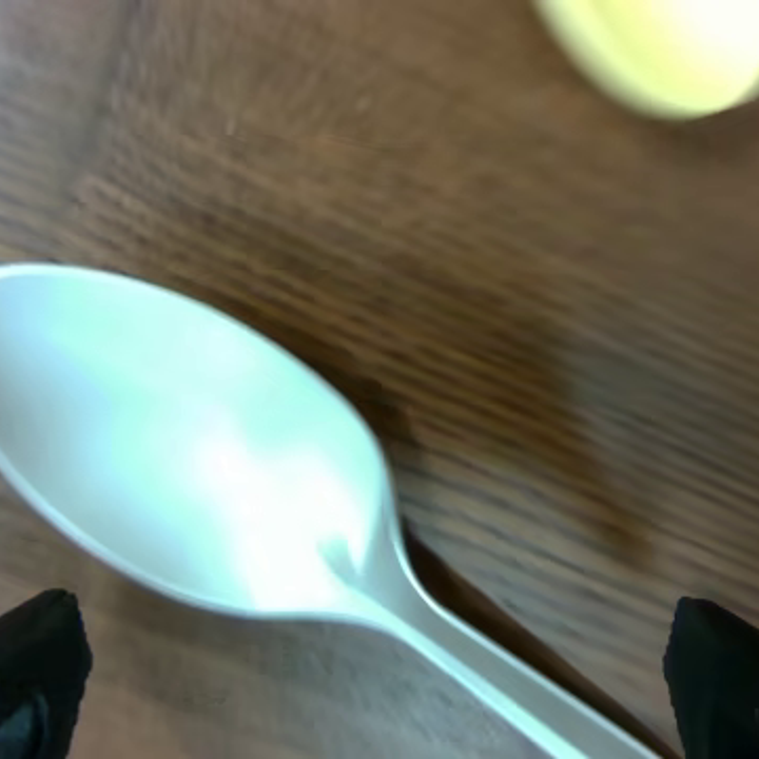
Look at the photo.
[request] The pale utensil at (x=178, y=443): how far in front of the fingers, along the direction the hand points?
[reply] 5 millimeters.
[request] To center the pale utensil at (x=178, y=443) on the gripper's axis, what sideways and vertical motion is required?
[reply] Left 25 millimeters; up 26 millimeters.
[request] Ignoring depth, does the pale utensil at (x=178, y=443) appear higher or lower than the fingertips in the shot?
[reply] Higher.
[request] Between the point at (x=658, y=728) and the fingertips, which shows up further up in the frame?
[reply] The fingertips.
